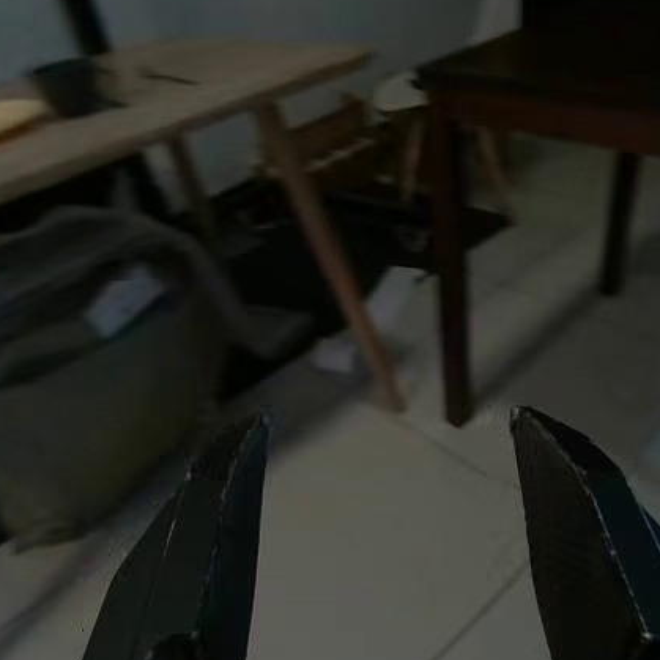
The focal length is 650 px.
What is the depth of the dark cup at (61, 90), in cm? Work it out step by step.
Actual span ~ 7.2 cm
Edge pixels: (42, 94), (97, 83)
Span in the image = sqrt((97 - 42)**2 + (94 - 83)**2) = 56 px
Distance from the camera = focal length * actual span / span in the image = 650 * 7.2 / 56 = 83.6 cm
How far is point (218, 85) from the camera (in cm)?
89.1
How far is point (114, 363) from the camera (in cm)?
98.2
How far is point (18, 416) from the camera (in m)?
0.95
